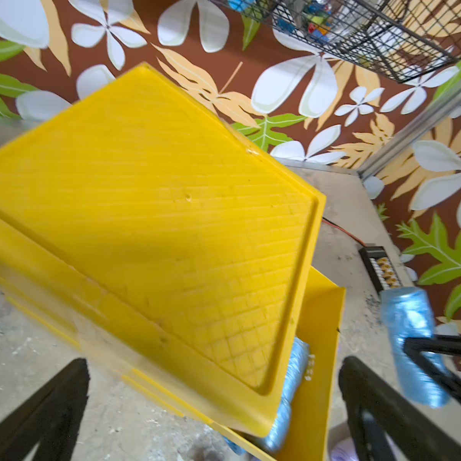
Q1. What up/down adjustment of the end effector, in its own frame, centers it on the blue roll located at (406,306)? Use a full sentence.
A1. The up/down move of the end effector in its own frame that lines it up with the blue roll located at (406,306) is 3.7 inches down.

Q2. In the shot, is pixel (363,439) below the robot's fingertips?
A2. Yes.

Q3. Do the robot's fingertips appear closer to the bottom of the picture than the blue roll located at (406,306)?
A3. Yes.

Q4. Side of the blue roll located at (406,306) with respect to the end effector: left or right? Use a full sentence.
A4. In this image, the blue roll located at (406,306) sits on the gripper's right.

